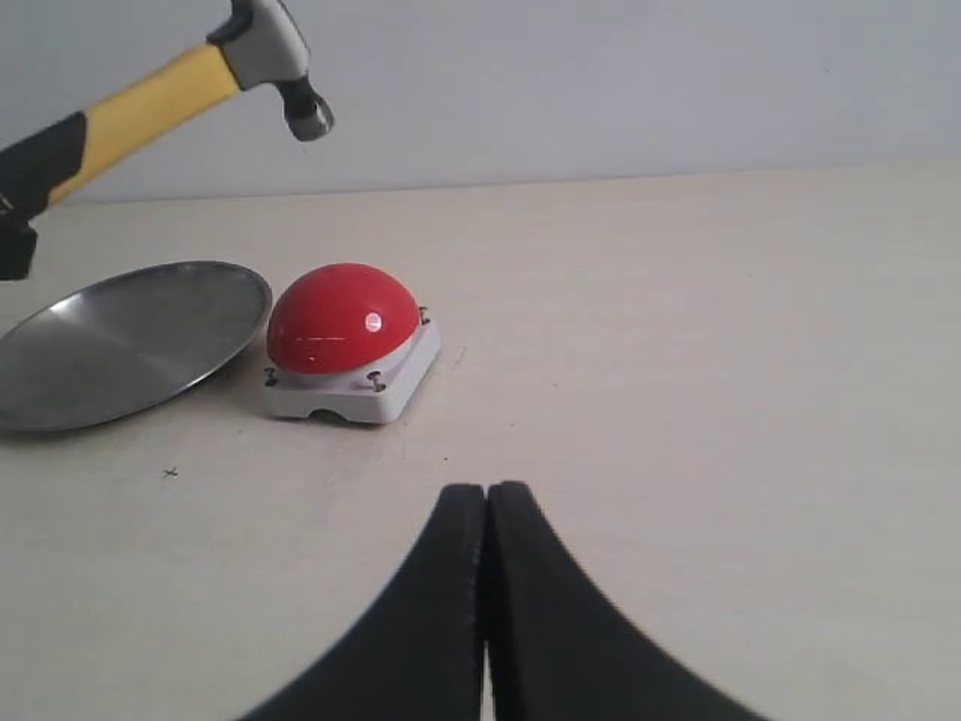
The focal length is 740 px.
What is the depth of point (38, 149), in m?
0.33
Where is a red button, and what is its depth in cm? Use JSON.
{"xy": [349, 314], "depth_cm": 40.4}
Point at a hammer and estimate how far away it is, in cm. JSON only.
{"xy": [155, 111], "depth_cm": 35.3}
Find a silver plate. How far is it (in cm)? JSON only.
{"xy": [125, 344], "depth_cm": 55.5}
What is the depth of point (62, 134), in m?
0.34
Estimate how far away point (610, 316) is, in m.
0.49
